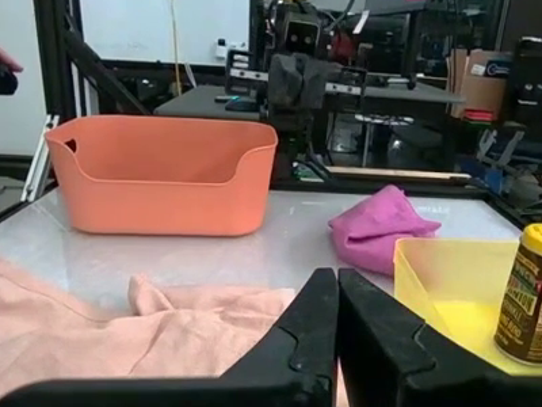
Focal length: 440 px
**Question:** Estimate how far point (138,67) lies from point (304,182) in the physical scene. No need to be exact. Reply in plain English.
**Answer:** They're about 282 cm apart.

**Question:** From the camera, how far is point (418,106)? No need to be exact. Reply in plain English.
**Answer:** 109 cm, roughly.

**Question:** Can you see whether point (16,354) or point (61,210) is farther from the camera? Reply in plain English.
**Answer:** Point (61,210) is the more distant one.

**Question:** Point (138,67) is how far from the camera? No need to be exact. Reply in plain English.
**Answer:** 322 cm from the camera.

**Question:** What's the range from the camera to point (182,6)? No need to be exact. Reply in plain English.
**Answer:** Somewhere near 307 cm.

